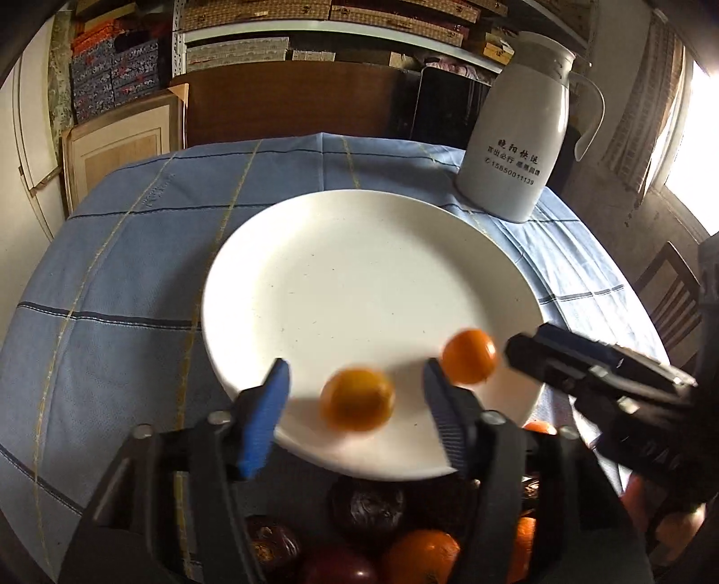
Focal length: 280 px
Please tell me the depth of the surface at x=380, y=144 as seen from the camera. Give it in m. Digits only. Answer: 0.475
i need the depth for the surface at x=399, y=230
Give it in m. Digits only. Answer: 0.274
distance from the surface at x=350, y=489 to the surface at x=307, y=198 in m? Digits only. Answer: 0.239
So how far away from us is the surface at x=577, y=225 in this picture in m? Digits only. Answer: 0.394
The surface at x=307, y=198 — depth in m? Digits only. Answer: 0.251
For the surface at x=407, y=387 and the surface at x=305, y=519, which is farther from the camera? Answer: surface at x=407, y=387
